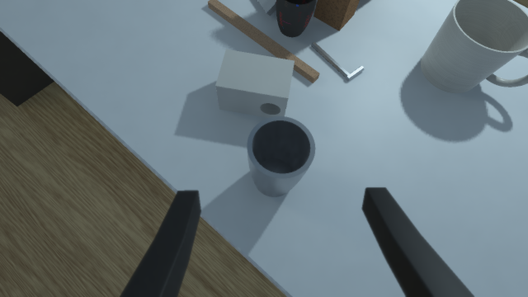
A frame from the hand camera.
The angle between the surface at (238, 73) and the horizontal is 0°.
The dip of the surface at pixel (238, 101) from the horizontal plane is 90°.
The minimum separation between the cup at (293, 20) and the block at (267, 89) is 7.5 centimeters.
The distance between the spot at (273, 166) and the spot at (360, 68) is 18.8 centimeters.
